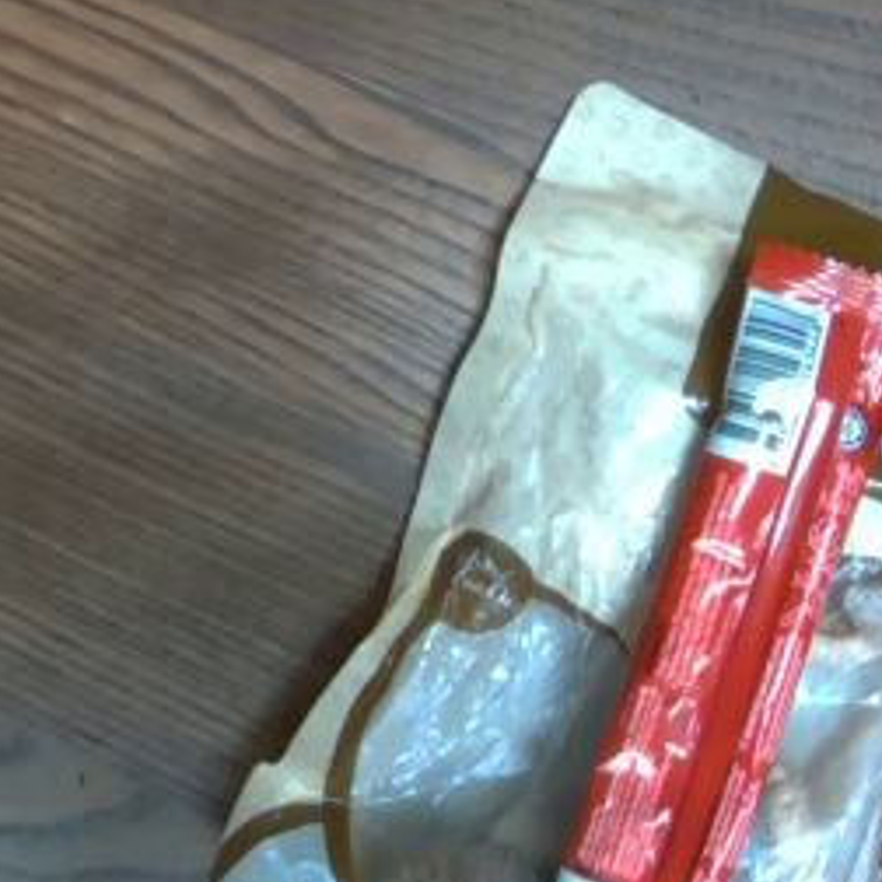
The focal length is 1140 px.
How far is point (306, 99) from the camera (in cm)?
25.7
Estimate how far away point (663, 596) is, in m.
0.217
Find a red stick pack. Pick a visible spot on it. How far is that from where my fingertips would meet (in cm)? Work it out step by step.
Where the fingertips would meet: pixel (273, 767), depth ≈ 9.5 cm
Red stick pack: pixel (834, 323), depth ≈ 21.4 cm
Forward = object depth − fingertip depth = 21.4 − 9.5 = 11.9 cm
Right of the fingertips ≈ 10.5 cm
Down from the fingertips ≈ -4.1 cm
Distance = √(forward² + right² + down²) = √(11.9² + 10.5² + (-4.1)²) = 16.4 cm
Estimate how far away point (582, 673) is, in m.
0.229
